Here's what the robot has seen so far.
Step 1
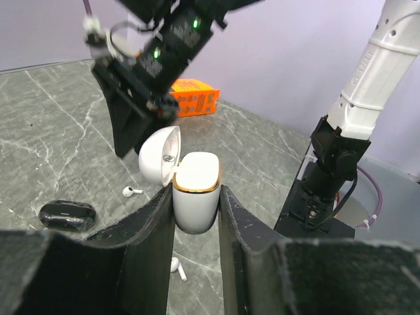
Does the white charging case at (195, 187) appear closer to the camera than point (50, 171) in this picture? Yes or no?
yes
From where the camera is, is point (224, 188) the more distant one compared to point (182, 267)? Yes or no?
no
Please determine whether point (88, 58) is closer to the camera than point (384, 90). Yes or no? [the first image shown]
no
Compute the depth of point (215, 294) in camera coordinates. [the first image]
approx. 308 mm
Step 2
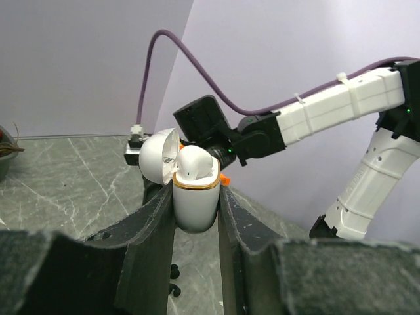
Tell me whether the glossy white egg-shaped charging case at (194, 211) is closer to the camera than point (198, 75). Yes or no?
yes
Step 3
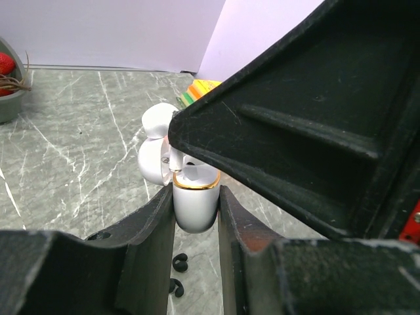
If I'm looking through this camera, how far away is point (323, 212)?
approx. 74 mm
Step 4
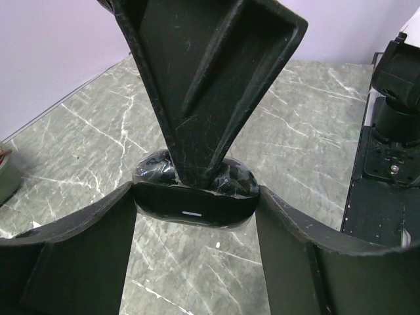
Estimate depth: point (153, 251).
approx. 340 mm
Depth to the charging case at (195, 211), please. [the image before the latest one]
approx. 118 mm
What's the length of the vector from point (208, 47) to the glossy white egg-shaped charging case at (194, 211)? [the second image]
approx. 889 mm
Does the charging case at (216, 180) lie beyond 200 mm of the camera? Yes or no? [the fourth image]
no
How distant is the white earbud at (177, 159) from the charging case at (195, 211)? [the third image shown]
approx. 25 mm
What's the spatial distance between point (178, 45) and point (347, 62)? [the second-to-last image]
approx. 830 mm
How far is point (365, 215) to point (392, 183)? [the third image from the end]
approx. 68 mm
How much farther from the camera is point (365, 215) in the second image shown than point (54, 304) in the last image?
360 mm
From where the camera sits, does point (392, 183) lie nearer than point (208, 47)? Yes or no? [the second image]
yes
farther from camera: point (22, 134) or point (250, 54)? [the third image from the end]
point (250, 54)
